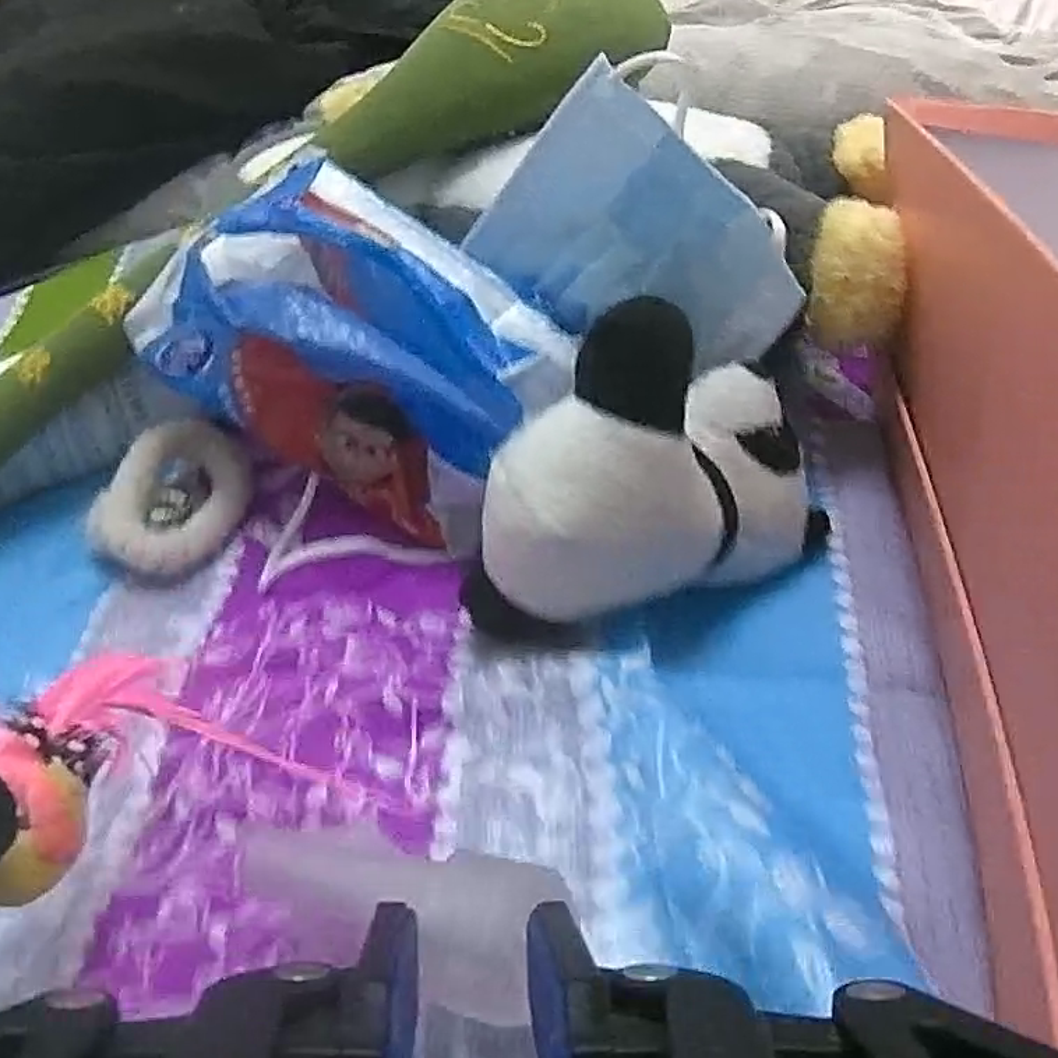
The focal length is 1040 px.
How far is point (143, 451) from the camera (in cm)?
34.5
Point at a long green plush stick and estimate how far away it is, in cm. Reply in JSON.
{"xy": [504, 52], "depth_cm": 34.3}
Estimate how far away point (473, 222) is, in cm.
35.0
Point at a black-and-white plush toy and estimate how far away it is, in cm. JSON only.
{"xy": [659, 480], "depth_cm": 24.1}
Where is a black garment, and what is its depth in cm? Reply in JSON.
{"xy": [124, 57], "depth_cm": 52.4}
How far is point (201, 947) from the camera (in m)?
0.21
